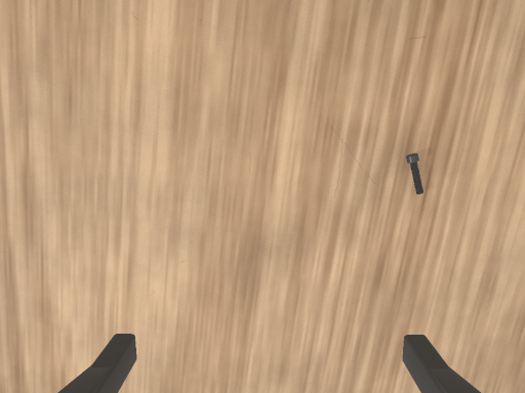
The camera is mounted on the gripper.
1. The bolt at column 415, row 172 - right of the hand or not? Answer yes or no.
yes
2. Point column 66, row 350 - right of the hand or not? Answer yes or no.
no
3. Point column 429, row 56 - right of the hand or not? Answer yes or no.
yes
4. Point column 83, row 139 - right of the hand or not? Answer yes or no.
no
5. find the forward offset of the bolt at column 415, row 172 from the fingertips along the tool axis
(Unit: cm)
About 12.8cm, forward only.
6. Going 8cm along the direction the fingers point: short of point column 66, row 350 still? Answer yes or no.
yes
